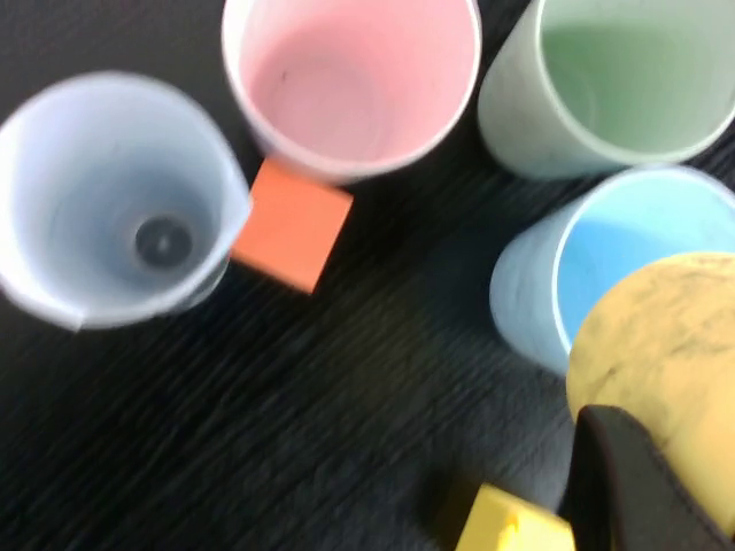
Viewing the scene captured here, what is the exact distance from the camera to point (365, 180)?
0.987ft

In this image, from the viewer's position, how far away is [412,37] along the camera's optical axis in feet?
0.84

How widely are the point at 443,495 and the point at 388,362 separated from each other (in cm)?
6.0

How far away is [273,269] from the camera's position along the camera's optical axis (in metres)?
0.26

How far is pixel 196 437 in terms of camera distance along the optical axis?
0.28 metres

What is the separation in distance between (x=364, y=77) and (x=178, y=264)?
113 millimetres

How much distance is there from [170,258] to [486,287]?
133mm

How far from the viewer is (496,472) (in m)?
0.30

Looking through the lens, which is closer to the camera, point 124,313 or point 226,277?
point 124,313

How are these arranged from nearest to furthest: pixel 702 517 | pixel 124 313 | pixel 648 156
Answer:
1. pixel 702 517
2. pixel 124 313
3. pixel 648 156

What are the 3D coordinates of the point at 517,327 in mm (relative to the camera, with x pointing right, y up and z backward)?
(58, -18, -274)

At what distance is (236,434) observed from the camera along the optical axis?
27.9 centimetres

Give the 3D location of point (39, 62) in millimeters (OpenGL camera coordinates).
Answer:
(-133, 89, -283)

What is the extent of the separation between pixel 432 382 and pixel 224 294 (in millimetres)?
94

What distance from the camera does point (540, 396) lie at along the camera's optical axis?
0.996ft

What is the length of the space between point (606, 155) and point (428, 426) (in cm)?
13.0

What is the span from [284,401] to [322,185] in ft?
0.29

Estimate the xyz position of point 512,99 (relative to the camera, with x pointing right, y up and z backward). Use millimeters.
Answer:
(55, 71, -271)

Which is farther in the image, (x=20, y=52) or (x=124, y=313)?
(x=20, y=52)

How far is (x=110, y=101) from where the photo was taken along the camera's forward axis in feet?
0.54

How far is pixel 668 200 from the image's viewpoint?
245 millimetres

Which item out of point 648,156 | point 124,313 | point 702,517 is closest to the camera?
point 702,517

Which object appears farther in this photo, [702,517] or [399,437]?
[399,437]
